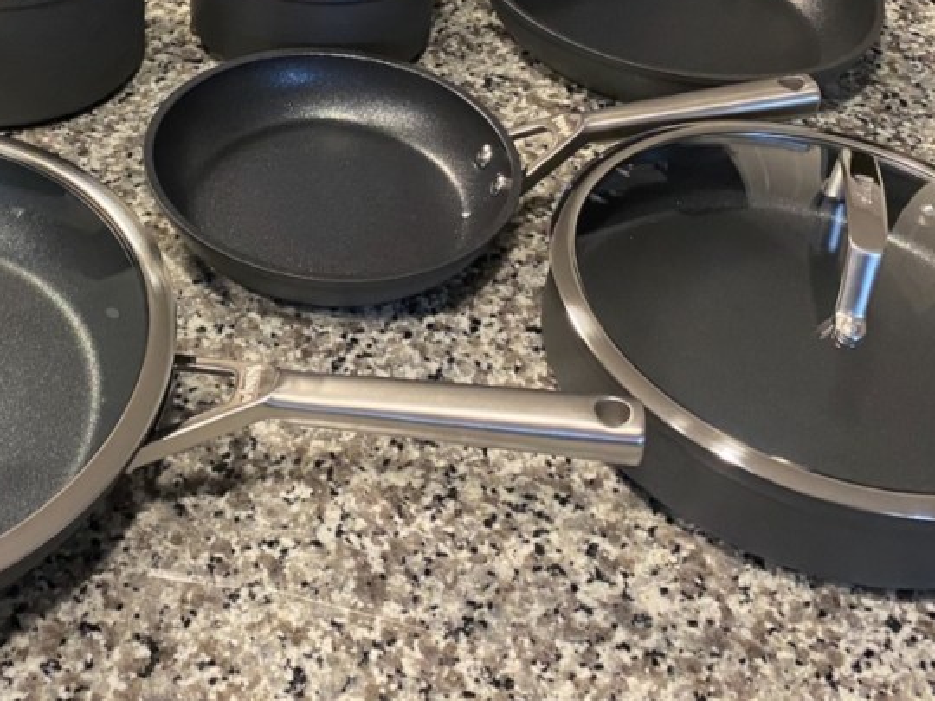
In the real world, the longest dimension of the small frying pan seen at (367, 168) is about 0.363 m.
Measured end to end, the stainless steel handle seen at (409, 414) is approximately 0.204 m.
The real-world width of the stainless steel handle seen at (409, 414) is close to 0.022 m.
